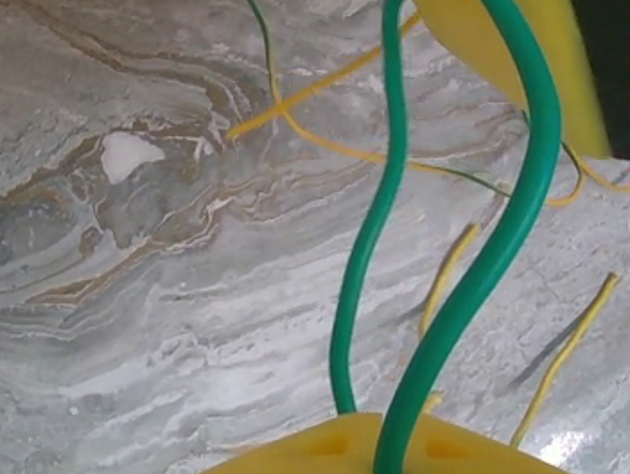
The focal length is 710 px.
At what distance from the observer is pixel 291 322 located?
263 millimetres

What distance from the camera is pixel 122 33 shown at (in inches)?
10.66

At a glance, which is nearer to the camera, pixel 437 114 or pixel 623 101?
pixel 623 101

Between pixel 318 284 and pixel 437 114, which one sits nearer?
pixel 318 284

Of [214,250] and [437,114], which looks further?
[437,114]

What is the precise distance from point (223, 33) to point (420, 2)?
0.189 metres

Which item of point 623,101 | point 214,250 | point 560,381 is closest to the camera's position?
point 623,101

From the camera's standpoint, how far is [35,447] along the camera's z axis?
23.5 centimetres

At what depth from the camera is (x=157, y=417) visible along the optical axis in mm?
245

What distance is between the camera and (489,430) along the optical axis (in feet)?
0.891

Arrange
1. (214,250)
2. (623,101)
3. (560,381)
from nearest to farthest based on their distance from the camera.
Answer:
(623,101), (214,250), (560,381)

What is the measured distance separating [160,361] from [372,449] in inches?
7.07

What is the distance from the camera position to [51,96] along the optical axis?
25.9cm

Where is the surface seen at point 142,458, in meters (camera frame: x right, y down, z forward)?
(-0.056, 0.072, 0.241)

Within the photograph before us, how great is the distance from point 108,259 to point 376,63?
0.438ft

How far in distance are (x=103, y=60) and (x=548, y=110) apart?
22.8 cm

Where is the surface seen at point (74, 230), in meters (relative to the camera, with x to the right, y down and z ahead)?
(-0.083, -0.003, 0.251)

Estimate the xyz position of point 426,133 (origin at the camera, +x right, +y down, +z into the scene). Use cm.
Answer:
(4.7, -4.4, 29.3)

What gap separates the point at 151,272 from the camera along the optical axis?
10.02 inches

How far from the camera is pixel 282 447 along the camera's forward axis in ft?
0.270

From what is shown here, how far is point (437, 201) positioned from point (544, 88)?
219 mm

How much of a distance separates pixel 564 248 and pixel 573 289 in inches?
0.71

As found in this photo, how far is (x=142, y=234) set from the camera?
0.257 m
